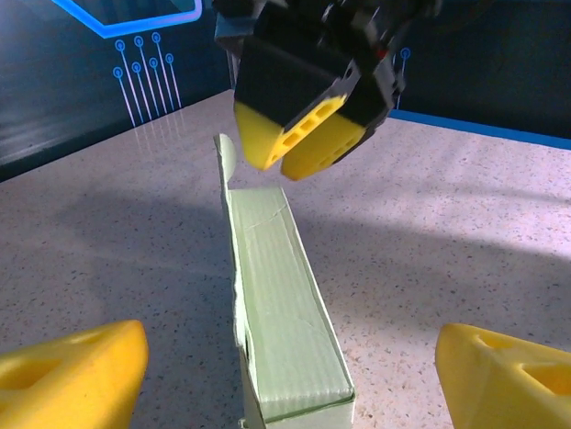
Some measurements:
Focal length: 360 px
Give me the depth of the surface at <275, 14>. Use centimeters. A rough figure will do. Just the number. 19
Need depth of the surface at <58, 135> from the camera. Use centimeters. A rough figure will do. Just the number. 54
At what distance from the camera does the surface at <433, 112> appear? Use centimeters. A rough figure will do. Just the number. 62
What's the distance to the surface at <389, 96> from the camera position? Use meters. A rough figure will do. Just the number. 0.23
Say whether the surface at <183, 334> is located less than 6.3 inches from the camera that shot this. no
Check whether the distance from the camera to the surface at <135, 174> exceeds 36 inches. no
